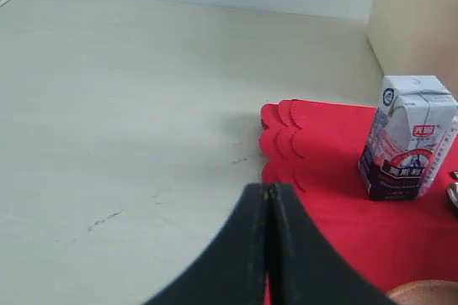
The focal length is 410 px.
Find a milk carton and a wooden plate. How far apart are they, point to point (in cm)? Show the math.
Milk carton: at (416, 113), depth ≈ 29.4 cm
Wooden plate: at (440, 302), depth ≈ 27.7 cm
Difference in the image plane ≈ 12.5 cm
Depth difference = 29.4 − 27.7 = 1.7 cm
Straight-line distance = √(difference in the image plane² + depth difference²) = √(12.5² + 1.7²) = 12.6 cm
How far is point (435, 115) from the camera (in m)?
0.29
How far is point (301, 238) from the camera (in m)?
0.09
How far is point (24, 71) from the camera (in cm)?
47.7
